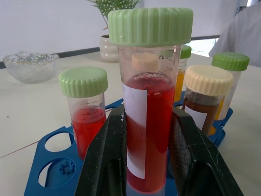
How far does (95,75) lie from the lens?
0.383ft

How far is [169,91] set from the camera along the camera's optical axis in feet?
0.226

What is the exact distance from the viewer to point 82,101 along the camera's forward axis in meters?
0.116

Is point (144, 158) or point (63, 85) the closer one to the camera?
point (144, 158)

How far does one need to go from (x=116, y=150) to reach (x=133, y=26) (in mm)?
44

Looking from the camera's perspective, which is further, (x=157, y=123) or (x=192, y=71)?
(x=192, y=71)

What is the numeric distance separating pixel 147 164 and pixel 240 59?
0.495ft

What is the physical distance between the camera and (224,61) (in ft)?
0.548

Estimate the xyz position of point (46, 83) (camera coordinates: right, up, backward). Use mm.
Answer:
(-213, 38, -403)

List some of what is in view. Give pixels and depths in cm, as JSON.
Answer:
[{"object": "red tube", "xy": [147, 134], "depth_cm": 7.6}]

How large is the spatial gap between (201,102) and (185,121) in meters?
0.062

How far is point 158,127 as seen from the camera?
2.93 inches

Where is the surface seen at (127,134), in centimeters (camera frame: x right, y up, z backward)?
(-0.2, -1.8, -8.1)

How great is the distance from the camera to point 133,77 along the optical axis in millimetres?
66

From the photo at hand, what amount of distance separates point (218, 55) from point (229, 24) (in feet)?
2.587

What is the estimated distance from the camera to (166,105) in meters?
0.071

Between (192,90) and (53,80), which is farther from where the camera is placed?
(53,80)

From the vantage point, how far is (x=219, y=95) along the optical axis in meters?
0.120
